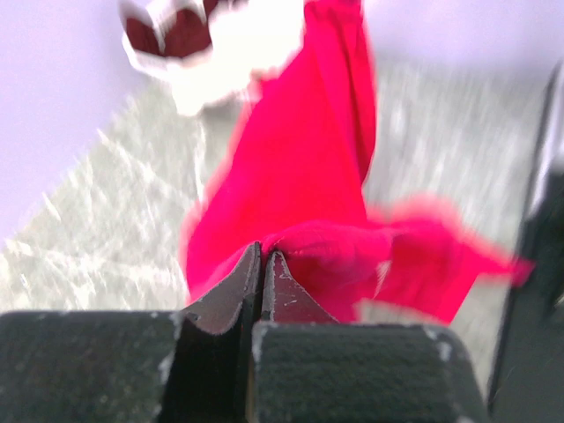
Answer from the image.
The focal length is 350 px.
Q: Give me the depth of the surface at (42, 208). Use a full sentence.
A: Seen from the camera, the surface at (42, 208) lies at a depth of 57.5 centimeters.
Q: The surface at (415, 199) or the surface at (122, 177), farther from camera? Use a full sentence.
A: Between the surface at (122, 177) and the surface at (415, 199), the one that lies farther from the camera is the surface at (122, 177).
Q: how far is the surface at (122, 177) from the surface at (450, 117) in real life
Use a full sentence.
A: Going straight from the surface at (450, 117) to the surface at (122, 177) covers 53.5 centimeters.
Q: I want to know how far the surface at (454, 180) is from the surface at (415, 199). Use a full sentence.
A: The actual distance between the surface at (454, 180) and the surface at (415, 199) is close to 6.2 centimeters.
Q: Find the depth of the surface at (463, 24). Use a full sentence.
A: From the viewpoint of this photo, the surface at (463, 24) is 54.0 centimeters away.
Q: Can you tell if the surface at (454, 180) is more than 90 centimeters away from the camera? Write 1 for yes and 0 for no.
A: 0
Q: Could you estimate how far the surface at (450, 117) is from the camera? Use a full sentence.
A: The surface at (450, 117) is at a depth of 52.3 centimeters.
